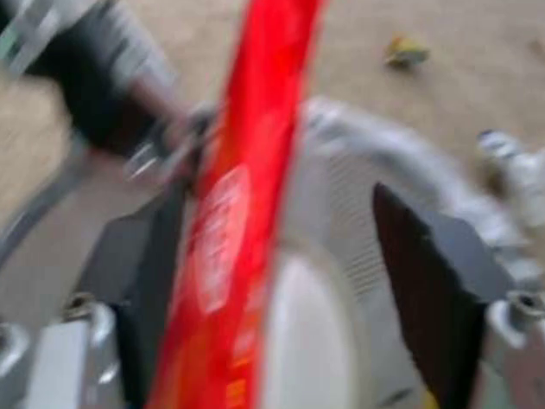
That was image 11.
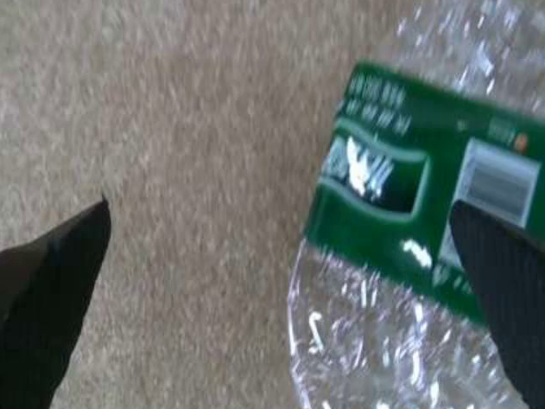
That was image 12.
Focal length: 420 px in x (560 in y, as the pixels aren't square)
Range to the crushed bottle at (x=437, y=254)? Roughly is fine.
132 mm.
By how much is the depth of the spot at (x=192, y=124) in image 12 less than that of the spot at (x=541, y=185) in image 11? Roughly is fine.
493 mm.
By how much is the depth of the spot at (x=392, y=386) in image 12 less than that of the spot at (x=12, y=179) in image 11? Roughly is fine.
419 mm.
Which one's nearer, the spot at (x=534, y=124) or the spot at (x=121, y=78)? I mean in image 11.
The spot at (x=121, y=78).
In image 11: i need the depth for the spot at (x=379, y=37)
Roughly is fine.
1075 mm.
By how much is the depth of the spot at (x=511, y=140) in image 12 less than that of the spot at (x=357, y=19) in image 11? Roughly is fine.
973 mm.
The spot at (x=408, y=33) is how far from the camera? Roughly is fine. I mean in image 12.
160 mm.
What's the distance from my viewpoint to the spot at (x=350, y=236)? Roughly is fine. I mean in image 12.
139 mm.
